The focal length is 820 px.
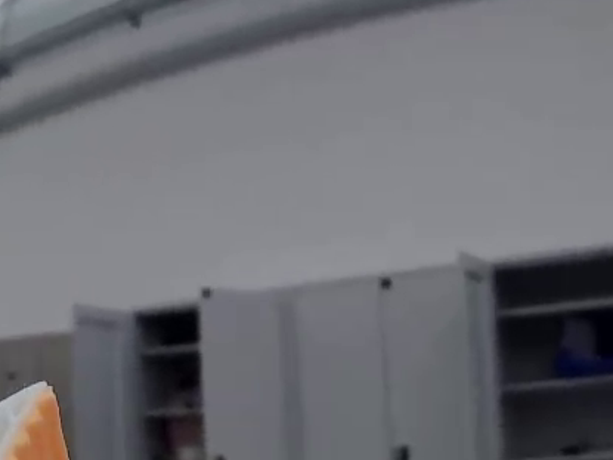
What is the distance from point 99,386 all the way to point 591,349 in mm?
2490

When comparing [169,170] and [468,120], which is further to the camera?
[169,170]

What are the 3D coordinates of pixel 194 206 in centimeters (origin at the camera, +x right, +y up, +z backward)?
(-65.6, 14.1, -475.2)

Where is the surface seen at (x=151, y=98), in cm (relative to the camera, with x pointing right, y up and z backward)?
(-100.5, 85.6, -514.0)

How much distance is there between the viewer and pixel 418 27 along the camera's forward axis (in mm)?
4411

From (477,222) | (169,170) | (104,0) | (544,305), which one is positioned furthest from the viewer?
(104,0)

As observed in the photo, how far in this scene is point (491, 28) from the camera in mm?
4210

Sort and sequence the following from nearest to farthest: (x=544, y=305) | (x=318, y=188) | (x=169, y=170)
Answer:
(x=544, y=305) → (x=318, y=188) → (x=169, y=170)

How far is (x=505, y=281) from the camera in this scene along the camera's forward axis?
148.64 inches

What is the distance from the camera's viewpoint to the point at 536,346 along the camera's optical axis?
3.722 m

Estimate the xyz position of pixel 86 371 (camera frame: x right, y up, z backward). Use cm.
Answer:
(-114.6, -72.1, -404.8)

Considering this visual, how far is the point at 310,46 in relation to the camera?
4685 mm

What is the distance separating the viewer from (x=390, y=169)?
4.257 metres

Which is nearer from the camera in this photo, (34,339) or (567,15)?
(567,15)

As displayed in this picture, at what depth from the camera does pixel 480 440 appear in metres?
3.360

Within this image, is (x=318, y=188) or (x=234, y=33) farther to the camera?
(x=234, y=33)

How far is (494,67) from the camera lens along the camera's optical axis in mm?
4145

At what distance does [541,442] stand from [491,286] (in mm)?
785

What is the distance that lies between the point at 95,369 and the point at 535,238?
2.332 m

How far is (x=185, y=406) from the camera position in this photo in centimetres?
437.5

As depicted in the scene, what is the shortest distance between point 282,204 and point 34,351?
1780 mm

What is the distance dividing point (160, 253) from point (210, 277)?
0.389 meters

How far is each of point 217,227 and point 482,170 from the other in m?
1.544
